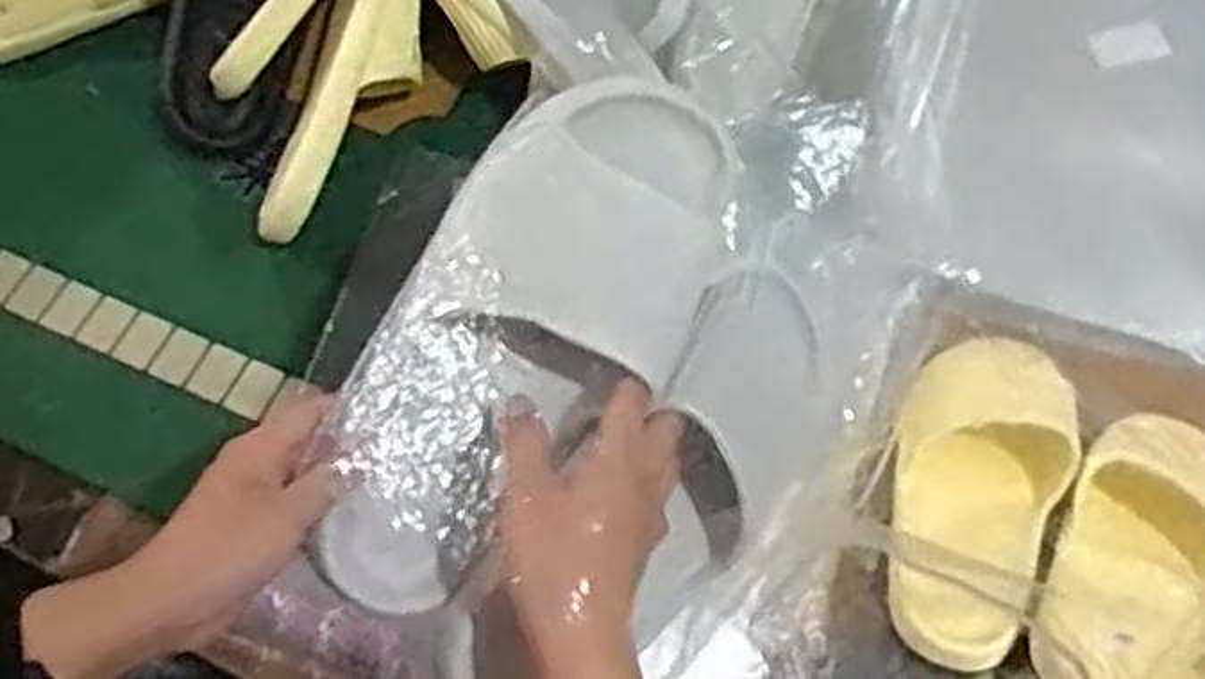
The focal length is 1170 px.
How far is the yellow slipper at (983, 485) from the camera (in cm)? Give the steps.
Edges: (1028, 343), (916, 653)
Real span across the line of sight ≈ 20.7 cm
Span in pixels = √((1028 − 916)² + (653 − 343)²) = 330 px
Depth = focal length × real span ÷ span in pixels = 1170 × 20.7 ÷ 330 = 73.4 cm
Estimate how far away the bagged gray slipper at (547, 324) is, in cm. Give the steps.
Edges: (643, 84), (643, 637)
Real span across the line of sight ≈ 26.1 cm
Span in pixels = 637 − 84 = 553 px
Depth = focal length × real span ÷ span in pixels = 1170 × 26.1 ÷ 553 = 55.2 cm
